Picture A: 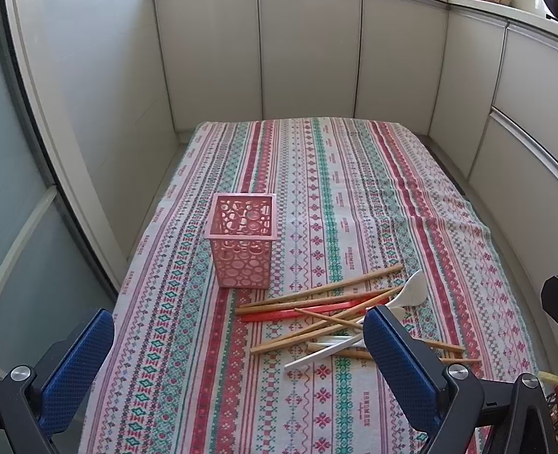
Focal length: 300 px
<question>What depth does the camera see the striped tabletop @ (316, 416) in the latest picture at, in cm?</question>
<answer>approx. 27 cm</answer>
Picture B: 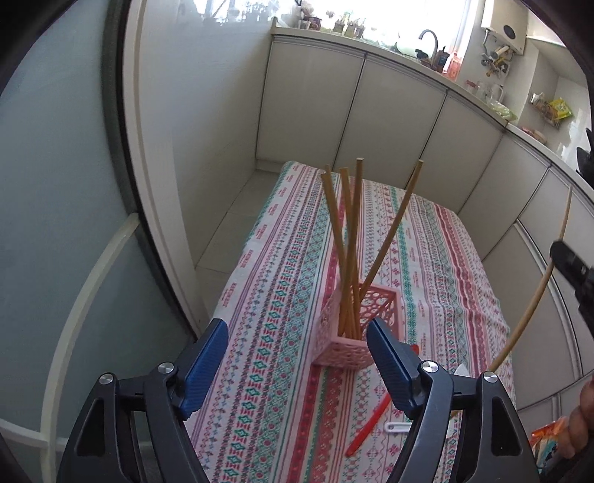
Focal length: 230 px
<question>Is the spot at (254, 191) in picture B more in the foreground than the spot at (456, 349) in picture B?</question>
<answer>no</answer>
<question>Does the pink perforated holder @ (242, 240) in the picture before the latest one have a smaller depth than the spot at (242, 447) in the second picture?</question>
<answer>no</answer>
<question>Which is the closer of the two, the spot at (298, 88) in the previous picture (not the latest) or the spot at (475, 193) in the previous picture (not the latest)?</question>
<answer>the spot at (475, 193) in the previous picture (not the latest)</answer>
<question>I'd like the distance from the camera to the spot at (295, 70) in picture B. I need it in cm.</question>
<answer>approx. 74 cm</answer>
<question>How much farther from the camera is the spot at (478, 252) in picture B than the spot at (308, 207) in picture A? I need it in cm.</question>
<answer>39 cm</answer>
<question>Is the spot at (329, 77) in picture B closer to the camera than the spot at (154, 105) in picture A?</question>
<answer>yes</answer>
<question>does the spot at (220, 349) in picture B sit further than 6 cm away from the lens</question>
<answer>yes</answer>
